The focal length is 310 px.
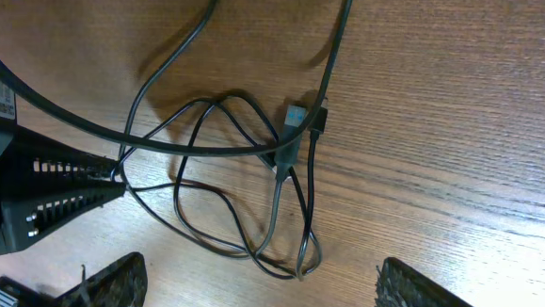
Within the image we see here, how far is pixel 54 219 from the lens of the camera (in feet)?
0.69

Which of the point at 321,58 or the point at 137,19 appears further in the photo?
the point at 137,19

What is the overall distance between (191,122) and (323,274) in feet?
0.53

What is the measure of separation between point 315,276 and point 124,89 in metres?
0.23

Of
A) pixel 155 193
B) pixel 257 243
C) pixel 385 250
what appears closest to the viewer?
pixel 385 250

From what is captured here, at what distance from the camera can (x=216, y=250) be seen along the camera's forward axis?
284 millimetres

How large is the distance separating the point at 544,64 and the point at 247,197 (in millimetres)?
196

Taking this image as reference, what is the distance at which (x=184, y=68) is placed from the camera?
22.8 cm

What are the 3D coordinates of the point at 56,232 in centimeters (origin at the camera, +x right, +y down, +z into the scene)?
(-28.9, 10.6, 39.8)

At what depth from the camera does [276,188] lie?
0.753ft

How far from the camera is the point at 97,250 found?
0.37 m

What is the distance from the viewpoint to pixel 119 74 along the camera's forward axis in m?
0.26

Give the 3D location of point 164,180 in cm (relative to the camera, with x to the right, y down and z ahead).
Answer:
(-10.0, 2.5, 27.9)

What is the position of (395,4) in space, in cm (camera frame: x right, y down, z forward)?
(6.5, -7.8, 16.2)

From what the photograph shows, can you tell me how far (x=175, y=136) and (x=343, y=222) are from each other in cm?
15.1

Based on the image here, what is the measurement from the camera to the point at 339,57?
0.598ft

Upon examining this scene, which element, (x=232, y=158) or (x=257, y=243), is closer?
(x=232, y=158)

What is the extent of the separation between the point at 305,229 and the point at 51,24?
284 mm

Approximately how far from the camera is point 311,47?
0.613ft

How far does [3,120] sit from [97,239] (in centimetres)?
26.6

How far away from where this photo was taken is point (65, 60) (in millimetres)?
276

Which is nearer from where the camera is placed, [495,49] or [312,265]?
[495,49]

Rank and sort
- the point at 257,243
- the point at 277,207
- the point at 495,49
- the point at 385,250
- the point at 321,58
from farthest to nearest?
the point at 257,243 → the point at 277,207 → the point at 385,250 → the point at 321,58 → the point at 495,49
